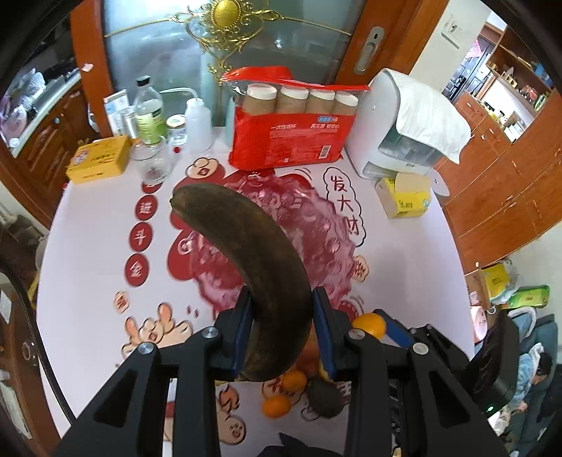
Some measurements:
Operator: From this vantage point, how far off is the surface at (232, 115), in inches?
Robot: 16.5 inches
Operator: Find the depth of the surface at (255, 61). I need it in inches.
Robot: 15.5 inches
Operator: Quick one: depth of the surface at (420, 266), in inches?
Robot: 18.3 inches
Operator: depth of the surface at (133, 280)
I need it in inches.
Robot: 12.9 inches
